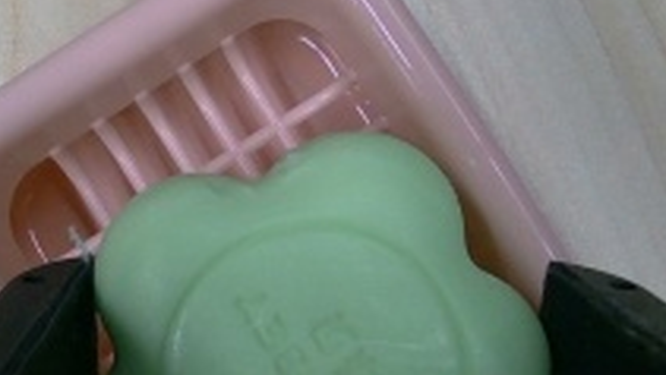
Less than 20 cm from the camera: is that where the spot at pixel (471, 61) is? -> yes
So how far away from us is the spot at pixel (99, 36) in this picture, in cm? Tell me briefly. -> Somewhere near 11 cm.
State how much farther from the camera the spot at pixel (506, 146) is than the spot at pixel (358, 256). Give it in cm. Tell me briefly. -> Around 6 cm deeper.
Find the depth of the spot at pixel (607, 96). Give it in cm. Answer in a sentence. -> I'd estimate 15 cm.
